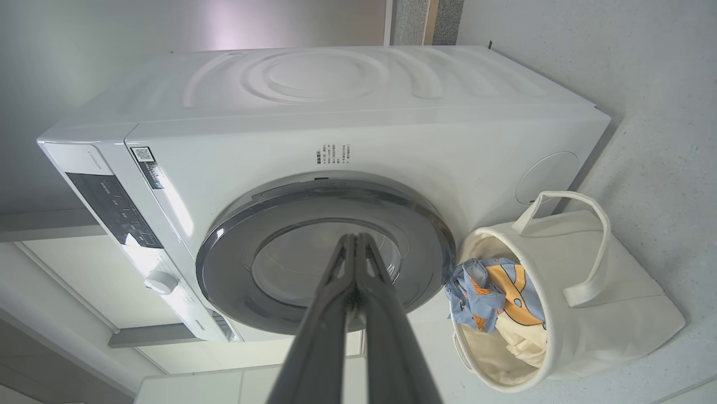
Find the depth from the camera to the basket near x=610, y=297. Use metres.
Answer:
0.345 metres.
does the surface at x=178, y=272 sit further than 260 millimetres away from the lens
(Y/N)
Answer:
Y
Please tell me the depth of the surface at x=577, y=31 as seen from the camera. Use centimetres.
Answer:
48.3 centimetres, roughly.
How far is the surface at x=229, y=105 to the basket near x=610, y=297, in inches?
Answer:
About 23.1 inches apart.
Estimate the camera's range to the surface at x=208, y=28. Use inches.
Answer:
Looks like 39.5 inches.
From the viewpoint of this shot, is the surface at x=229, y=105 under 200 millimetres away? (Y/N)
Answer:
N
